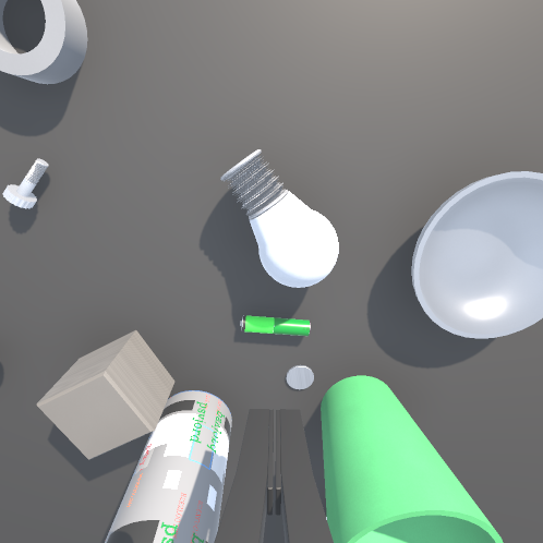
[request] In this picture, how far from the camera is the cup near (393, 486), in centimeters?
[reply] 14.5
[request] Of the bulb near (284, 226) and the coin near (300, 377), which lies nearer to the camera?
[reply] bulb
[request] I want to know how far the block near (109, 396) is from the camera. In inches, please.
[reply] 7.1
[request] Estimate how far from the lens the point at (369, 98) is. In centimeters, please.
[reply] 17.5
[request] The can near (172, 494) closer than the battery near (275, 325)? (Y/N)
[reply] Y
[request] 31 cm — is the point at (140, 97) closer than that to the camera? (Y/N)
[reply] Y
